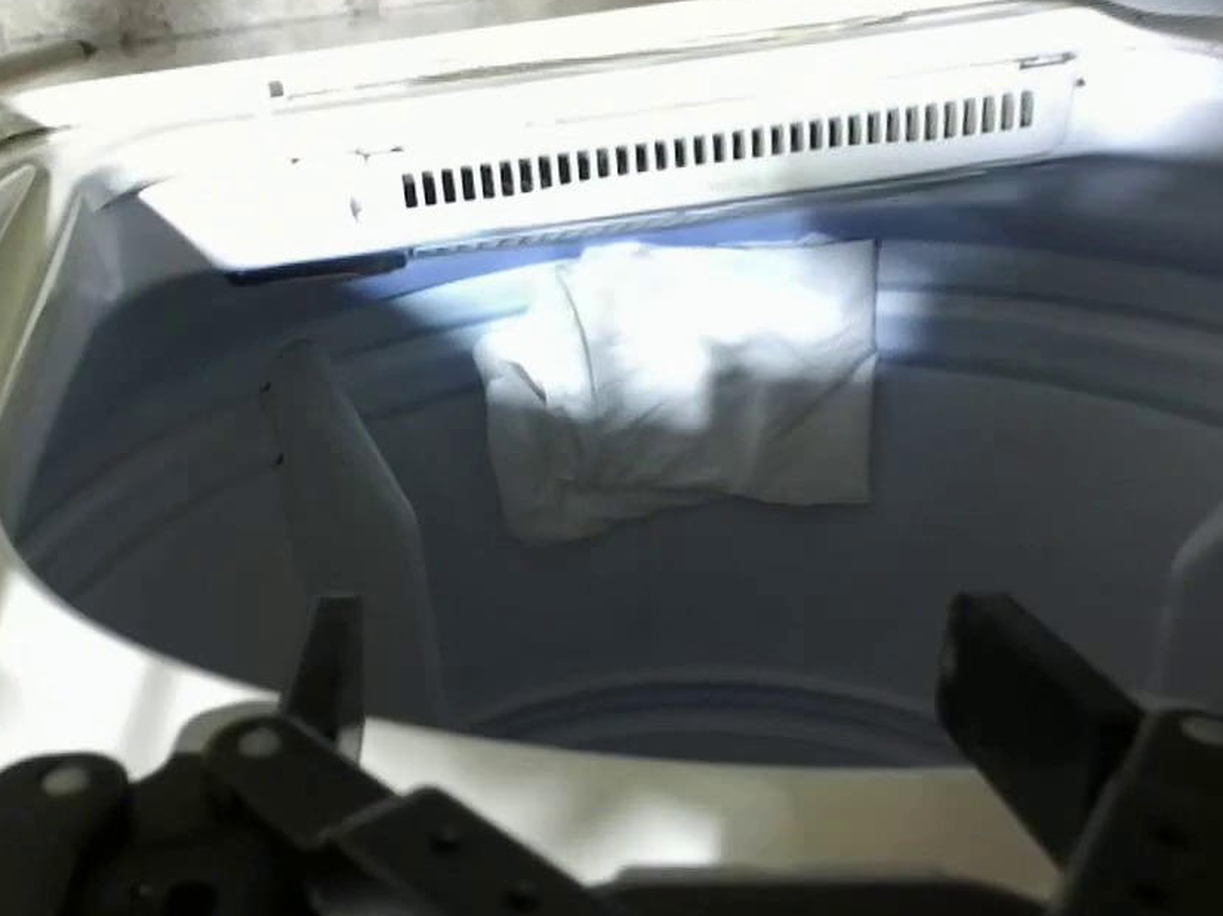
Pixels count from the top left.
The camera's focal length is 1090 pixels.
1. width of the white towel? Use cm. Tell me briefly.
Something like 26.6 cm.
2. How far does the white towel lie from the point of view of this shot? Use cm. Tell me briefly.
About 74.9 cm from the camera.
